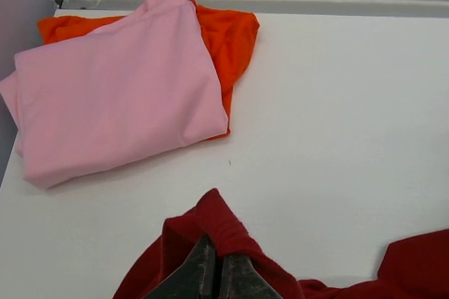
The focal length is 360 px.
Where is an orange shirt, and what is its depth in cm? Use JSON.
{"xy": [232, 32], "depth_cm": 47.0}
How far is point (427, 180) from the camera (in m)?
0.419
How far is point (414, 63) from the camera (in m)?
0.478
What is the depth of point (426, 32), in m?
0.496
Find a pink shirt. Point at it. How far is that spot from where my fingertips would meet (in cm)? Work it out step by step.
Where the fingertips would meet: pixel (224, 243), depth: about 14.9 cm
Pink shirt: pixel (117, 92), depth: about 40.9 cm
Forward = object depth - fingertip depth = 40.9 - 14.9 = 26.0 cm
Right of the fingertips: about -13.2 cm
Down from the fingertips: about -14.3 cm
Total distance = sqrt(forward^2 + right^2 + down^2) = sqrt(26.0^2 + (-13.2)^2 + (-14.3)^2) = 32.5 cm
